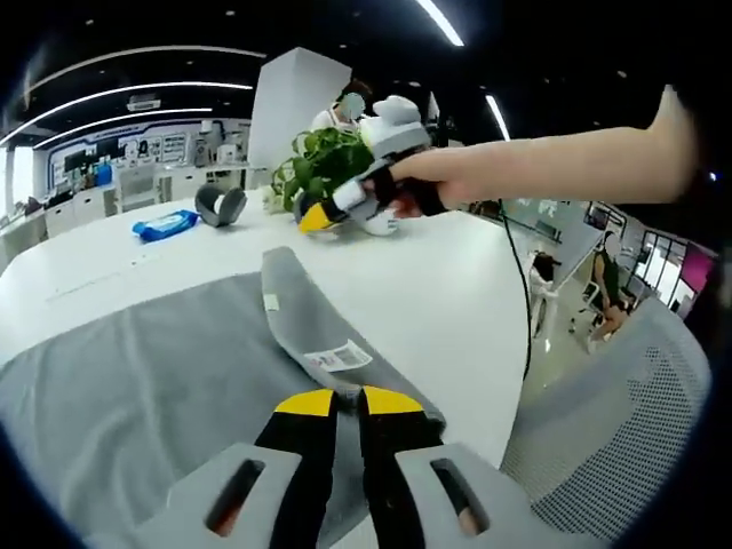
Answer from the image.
> Need the closer of the surface at (x=347, y=164) and the surface at (x=337, y=318) to the camera.
The surface at (x=337, y=318) is nearer the lens.
> Could you estimate how far the surface at (x=339, y=479) is from the camera, in mm?
126 millimetres or so.
> What distance separates the surface at (x=197, y=156) from the camera, in mm?
Roughly 2382 millimetres from the viewpoint.
> Which of the two, the surface at (x=500, y=253) or the surface at (x=396, y=281), is further from the camera?
The surface at (x=500, y=253) sits farther back.
> Where along the depth axis is the surface at (x=331, y=309), counting from the camera, in mm?
I'd estimate 296 millimetres.
> Please compute the straight-line distance between the surface at (x=197, y=156) and the surface at (x=337, y=318). I need it in mm.
roughly 3407 millimetres
> Estimate, in the real 3D scene, the distance from the surface at (x=339, y=479) to the surface at (x=331, y=309). I need it in mm.
Best guess: 200 millimetres.
> Judging from the image, how far is the surface at (x=500, y=253) from the surface at (x=396, y=281), in mm?
Best guess: 542 millimetres.
